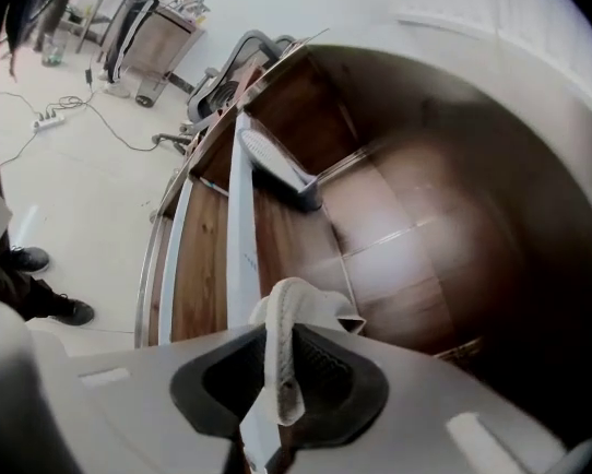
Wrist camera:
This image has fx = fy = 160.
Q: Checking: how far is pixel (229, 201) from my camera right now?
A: approx. 21.6 centimetres
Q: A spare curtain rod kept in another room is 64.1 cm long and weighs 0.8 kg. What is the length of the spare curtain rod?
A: The spare curtain rod is 64.1 cm long.
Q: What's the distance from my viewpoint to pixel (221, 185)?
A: approx. 60.1 centimetres
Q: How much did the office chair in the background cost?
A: The photo can't show what the chair cost, so I can't tell.
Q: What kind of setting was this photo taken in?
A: It was taken indoors, in a room with a pale, shiny floor.
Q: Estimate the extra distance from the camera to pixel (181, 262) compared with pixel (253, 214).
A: approx. 15.2 centimetres
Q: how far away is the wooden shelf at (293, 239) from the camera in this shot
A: approx. 29.9 centimetres
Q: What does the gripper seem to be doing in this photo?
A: It seems to be handling a soft white item at a set of wooden shelves or compartments.
